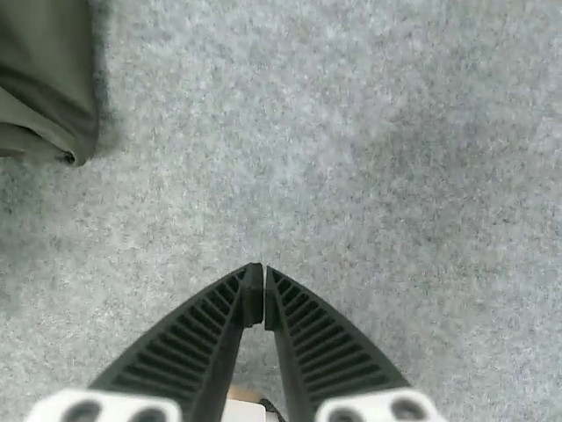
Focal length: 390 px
What's the camera depth reading for the dark shirt located at x=44, y=79, in inches?
Answer:
About 9.6 inches.
What's the camera depth reading for the surface at x=146, y=265, in inches?
Answer:
About 10.3 inches.
What's the camera depth reading for the surface at x=461, y=286, in inches?
Answer:
About 10.9 inches.
